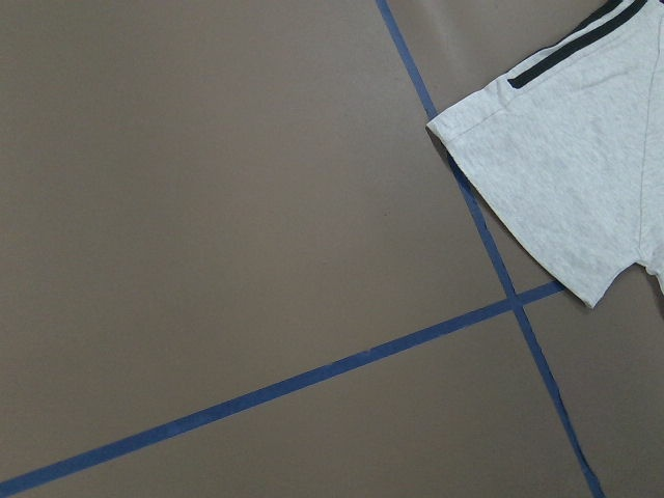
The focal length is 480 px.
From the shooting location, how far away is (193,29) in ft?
1.412

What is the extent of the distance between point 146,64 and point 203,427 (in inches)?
11.85

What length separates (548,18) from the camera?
50.6 cm

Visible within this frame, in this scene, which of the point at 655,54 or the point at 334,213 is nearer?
the point at 334,213

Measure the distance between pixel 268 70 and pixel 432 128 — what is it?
0.156 meters

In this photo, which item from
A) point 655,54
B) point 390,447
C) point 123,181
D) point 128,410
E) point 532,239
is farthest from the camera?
point 655,54

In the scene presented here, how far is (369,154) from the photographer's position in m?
0.424

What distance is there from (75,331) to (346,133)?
0.874ft

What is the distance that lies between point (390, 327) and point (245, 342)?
114mm

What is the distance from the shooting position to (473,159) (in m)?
0.436

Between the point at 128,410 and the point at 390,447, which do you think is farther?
the point at 390,447

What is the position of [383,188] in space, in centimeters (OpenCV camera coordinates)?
(4.4, -5.5, 41.7)

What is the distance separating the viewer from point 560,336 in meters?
0.405

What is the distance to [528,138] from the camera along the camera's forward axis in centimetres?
45.3

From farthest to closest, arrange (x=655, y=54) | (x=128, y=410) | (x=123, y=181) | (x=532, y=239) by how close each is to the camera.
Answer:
(x=655, y=54)
(x=532, y=239)
(x=123, y=181)
(x=128, y=410)

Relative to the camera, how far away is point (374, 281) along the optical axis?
0.391 metres

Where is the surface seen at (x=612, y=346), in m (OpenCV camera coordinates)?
(0.239, 0.080, 0.411)

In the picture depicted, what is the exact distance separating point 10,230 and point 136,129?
0.121 m

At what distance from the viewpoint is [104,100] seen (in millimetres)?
397

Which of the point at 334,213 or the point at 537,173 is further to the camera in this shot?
the point at 537,173

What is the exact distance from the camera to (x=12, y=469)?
31.4cm

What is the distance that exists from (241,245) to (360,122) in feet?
0.508

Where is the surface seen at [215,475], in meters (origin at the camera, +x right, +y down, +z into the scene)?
(-0.081, 0.154, 0.333)
